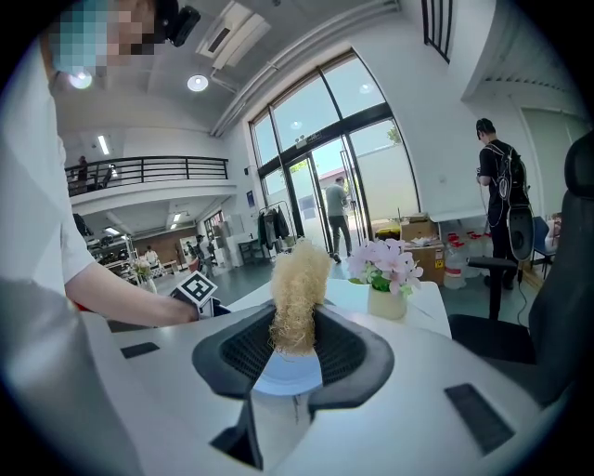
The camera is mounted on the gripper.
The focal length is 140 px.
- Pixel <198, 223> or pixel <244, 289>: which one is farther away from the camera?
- Pixel <198, 223>.
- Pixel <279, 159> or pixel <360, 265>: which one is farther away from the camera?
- Pixel <279, 159>.
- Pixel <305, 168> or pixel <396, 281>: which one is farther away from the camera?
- Pixel <305, 168>.
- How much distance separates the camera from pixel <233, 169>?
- 4.08 meters.
